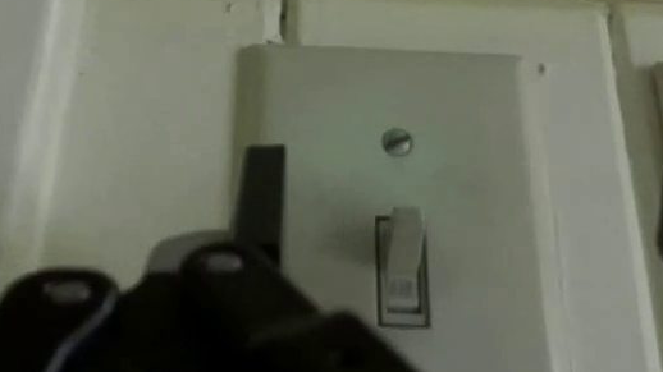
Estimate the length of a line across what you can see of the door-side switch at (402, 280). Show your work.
Real size: about 2.5 cm
Edge pixels: (399, 207), (404, 328)
Apparent size = sqrt((404 - 399)^2 + (328 - 207)^2) = 121 px
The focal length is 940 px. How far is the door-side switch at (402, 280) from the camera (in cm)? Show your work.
Distance from the camera = focal length * real size / apparent size = 940 * 2.5 / 121 = 19.4 cm
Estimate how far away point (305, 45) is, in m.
0.223
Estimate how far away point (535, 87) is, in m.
0.224
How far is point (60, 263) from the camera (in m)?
0.195
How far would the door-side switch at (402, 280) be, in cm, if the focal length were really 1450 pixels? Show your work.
Distance from the camera = focal length * real size / apparent size = 1450 * 2.5 / 121 = 30.0 cm
